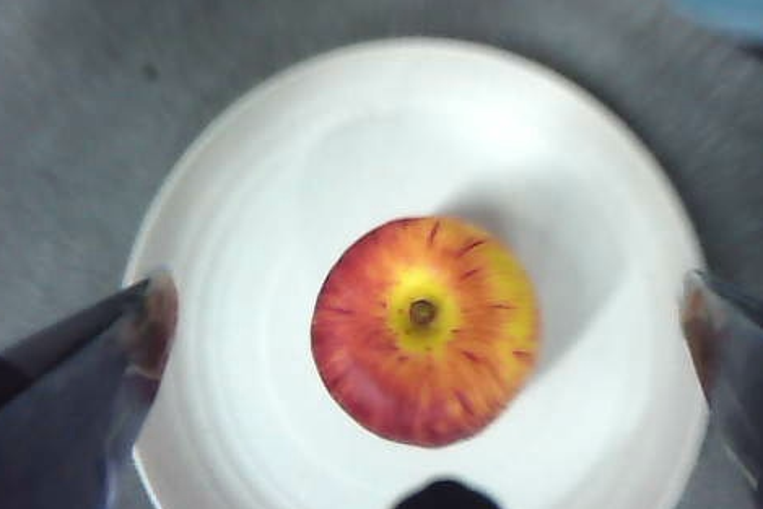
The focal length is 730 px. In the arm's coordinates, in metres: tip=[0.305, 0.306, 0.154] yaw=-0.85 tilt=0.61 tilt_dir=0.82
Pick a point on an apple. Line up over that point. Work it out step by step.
Apple: pixel (422, 326)
Spot straight below the gripper: (449, 304)
Error right in the image ≈ -0.007 m
Error up in the image ≈ -0.005 m
Image right, in the arm's axes = (cos(yaw), sin(yaw)) = (cos(-0.85), sin(-0.85)) = (0.660, -0.751)
Image up, in the arm's axes = (-sin(yaw), cos(yaw)) = (0.751, 0.660)
Move = error right * image right + error up * image up = -0.007 * (0.660, -0.751) + (-0.005) * (0.751, 0.660) = (-0.008, 0.002) m
New position = tip + move = (0.305, 0.306) + (-0.008, 0.002) = (0.297, 0.308) m
Distance to move = sqrt((-0.008)^2 + 0.002^2) = 0.008 m
Lined up to begin with (within 0.02 m)? 0.008 < 0.02, so yes
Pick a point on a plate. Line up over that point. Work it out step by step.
Plate: pixel (391, 137)
Spot straight below the gripper: (449, 304)
Error right in the image ≈ -0.025 m
Error up in the image ≈ 0.064 m
Image right, in the arm's axes = (cos(yaw), sin(yaw)) = (cos(-0.85), sin(-0.85)) = (0.660, -0.751)
Image up, in the arm's axes = (-sin(yaw), cos(yaw)) = (0.751, 0.660)
Move = error right * image right + error up * image up = -0.025 * (0.660, -0.751) + 0.064 * (0.751, 0.660) = (0.032, 0.061) m
New position = tip + move = (0.305, 0.306) + (0.032, 0.061) = (0.337, 0.367) m
Distance to move = sqrt(0.032^2 + 0.061^2) = 0.069 m
Lined up to begin with (within 0.02 m)? 0.069 >= 0.02, so no
